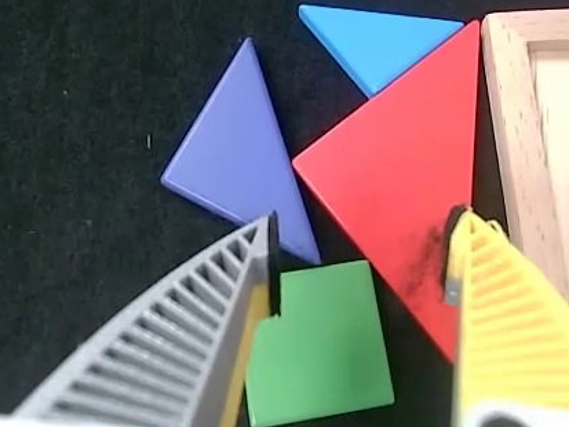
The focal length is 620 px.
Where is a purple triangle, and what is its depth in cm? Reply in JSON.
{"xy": [236, 153], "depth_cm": 16.6}
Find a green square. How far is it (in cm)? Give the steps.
Pixel: (313, 345)
Opposite edges: (297, 271), (323, 416)
Span in the image = √((323 - 297)² + (416 - 271)²) = 147 px
Real span ≈ 3.4 cm
Distance from the camera = focal length × real span / span in the image = 620 × 3.4 / 147 = 14.3 cm
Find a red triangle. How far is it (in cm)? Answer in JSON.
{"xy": [402, 181], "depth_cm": 16.5}
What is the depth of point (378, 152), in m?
0.167
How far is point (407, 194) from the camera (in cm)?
16.5
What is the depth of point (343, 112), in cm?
17.9
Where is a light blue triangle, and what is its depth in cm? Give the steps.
Pixel: (378, 42)
Opposite edges: (371, 96), (380, 12)
Span in the image = √((380 - 371)² + (96 - 12)²) = 84 px
Real span ≈ 2.5 cm
Distance from the camera = focal length × real span / span in the image = 620 × 2.5 / 84 = 18.5 cm
